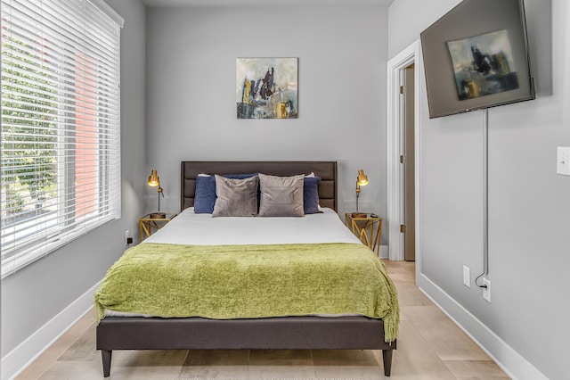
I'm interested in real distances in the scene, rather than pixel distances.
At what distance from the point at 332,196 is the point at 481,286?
2.21 m

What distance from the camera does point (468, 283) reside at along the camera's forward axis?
292cm

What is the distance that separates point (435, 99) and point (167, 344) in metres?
2.42

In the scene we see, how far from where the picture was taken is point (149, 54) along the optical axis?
15.6ft

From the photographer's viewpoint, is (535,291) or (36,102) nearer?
(535,291)

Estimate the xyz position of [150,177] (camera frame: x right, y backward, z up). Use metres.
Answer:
(-1.41, -4.55, 0.14)

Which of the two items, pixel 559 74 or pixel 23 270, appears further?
pixel 23 270

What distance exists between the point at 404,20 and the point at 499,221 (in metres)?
2.49

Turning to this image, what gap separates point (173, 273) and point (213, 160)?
260 centimetres

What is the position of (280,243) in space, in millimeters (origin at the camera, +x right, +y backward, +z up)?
(-27, -2916, -362)

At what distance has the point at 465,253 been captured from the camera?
2.97m

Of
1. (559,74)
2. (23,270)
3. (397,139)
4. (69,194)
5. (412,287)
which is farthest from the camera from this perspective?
(397,139)

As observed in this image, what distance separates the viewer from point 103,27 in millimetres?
3541

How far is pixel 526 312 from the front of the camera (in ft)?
7.42

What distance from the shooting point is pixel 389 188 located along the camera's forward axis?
4770 mm

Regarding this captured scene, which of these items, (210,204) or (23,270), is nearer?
(23,270)

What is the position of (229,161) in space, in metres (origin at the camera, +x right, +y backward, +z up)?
(-0.61, -4.75, 0.31)

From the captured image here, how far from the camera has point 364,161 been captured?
486 cm

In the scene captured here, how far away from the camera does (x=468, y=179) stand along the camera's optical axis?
2902mm

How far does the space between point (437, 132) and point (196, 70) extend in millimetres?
2696

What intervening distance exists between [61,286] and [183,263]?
1.11 m

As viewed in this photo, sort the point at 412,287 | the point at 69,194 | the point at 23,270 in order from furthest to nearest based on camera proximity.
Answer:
the point at 412,287, the point at 69,194, the point at 23,270

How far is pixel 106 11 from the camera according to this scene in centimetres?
355
